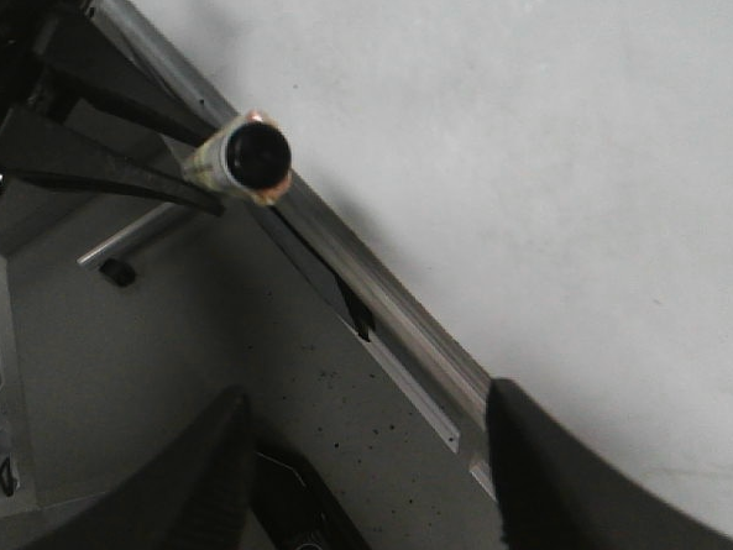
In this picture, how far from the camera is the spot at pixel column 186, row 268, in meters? 1.010 m.
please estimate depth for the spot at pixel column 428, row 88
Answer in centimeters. 23.9 cm.
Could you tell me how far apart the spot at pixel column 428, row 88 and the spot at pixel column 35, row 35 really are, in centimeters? 13.9 cm.
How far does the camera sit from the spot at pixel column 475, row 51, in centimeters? 22.3 cm.
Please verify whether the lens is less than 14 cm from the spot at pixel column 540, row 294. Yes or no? No.
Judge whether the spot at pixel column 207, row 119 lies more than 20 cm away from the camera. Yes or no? Yes.
